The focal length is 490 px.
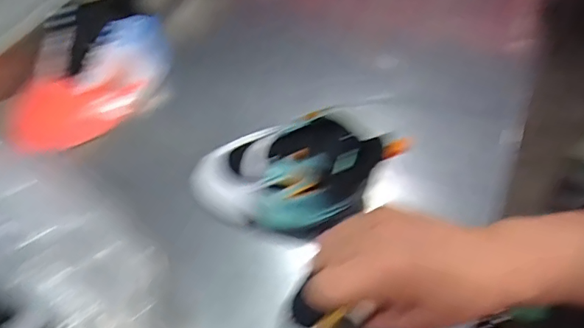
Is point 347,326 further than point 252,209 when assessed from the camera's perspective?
No

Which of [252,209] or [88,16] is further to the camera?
[88,16]

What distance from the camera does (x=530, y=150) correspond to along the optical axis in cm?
93.3

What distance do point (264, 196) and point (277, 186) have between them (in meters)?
0.02

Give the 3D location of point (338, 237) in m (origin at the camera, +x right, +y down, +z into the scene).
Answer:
(0.028, 0.045, 0.295)

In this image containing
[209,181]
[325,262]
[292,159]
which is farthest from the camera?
[209,181]

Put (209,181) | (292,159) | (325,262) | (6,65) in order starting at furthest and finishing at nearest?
1. (6,65)
2. (209,181)
3. (292,159)
4. (325,262)

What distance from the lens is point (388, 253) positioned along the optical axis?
0.27m

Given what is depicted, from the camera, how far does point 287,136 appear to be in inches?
18.72

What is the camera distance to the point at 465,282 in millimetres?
273

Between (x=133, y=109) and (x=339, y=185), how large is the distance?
27.0 centimetres

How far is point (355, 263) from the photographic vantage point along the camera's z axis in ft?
0.89

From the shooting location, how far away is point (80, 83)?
1.793ft

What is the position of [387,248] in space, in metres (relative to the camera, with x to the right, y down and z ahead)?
(0.054, 0.047, 0.272)

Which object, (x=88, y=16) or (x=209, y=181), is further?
(x=88, y=16)

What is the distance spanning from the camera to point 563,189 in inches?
49.35

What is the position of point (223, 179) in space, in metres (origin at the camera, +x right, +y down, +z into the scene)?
(-0.066, 0.015, 0.472)

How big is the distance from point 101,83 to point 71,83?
1.19 inches

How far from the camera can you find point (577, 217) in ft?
1.04

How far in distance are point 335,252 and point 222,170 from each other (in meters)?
0.22

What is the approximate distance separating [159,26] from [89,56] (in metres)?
0.08

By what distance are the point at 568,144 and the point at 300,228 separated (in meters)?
0.71

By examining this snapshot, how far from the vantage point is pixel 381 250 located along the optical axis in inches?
10.67
